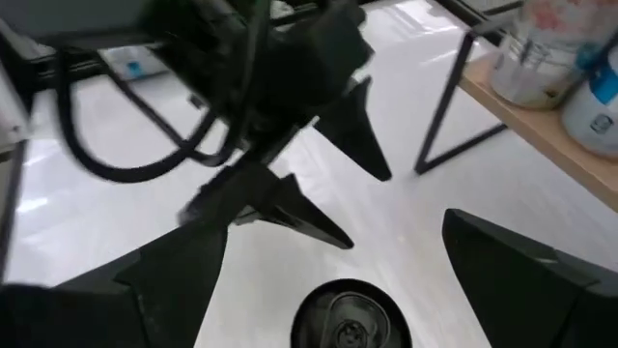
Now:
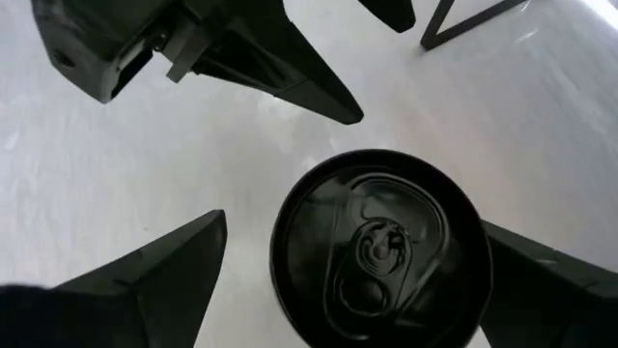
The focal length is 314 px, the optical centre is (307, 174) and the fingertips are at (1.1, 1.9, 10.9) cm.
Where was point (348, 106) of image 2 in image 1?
[341, 240]
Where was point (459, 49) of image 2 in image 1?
[445, 173]
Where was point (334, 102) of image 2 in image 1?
[335, 235]
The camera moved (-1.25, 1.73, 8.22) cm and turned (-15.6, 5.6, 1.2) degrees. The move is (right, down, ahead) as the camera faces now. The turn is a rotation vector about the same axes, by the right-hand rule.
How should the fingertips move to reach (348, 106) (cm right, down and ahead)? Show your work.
Same point in image 1: (341, 240)
Lens distortion: small
With the camera's turn undone = (341, 240) rotated by (15.6, -5.6, -1.2) degrees = (310, 153)
Disparity in y = 153 - 106 = 47 px
Pixels from centre = 153 - 174 = -21 px
Depth = (focal length × move down - pixels from centre × move ahead) / disparity = (314 × 1.73 - (-21) × 8.22) / 47 = (543.22 - (-172.62)) / 47 = 715.84 / 47 = 15.2 cm
Right of the camera = (x - centre x) × depth / focal length = (348 - 307) × 15.2 / 314 = 2.0 cm
Down from the camera = (y - centre y) × depth / focal length = (106 - 174) × 15.2 / 314 = -3.3 cm
Offset = (right, down, depth) - fingertips = (2.0, -3.3, 15.2) - (1.1, 1.9, 10.9) = (0.9, -5.2, 4.3) cm
Would closing now pinch that exact spot? no
